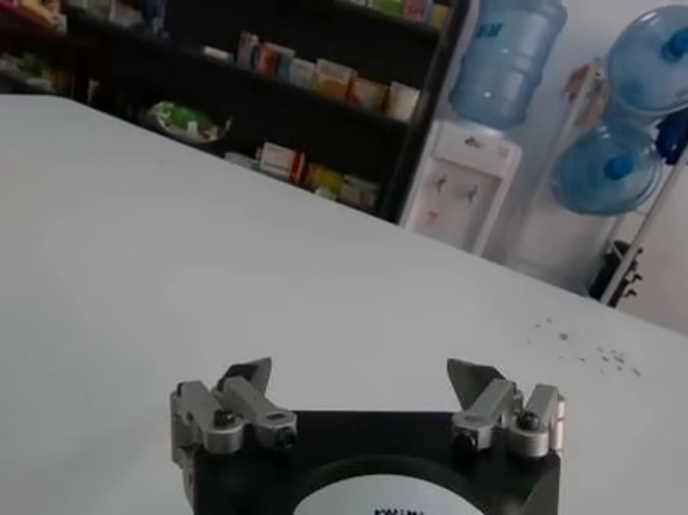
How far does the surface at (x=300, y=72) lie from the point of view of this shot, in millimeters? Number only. 1828
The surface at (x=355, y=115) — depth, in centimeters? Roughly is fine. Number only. 188
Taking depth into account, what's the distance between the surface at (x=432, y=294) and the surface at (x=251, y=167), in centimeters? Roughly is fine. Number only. 154
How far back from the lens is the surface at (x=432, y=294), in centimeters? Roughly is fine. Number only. 48
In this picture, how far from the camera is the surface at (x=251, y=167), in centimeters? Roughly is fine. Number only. 189
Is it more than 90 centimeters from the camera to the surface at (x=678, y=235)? Yep
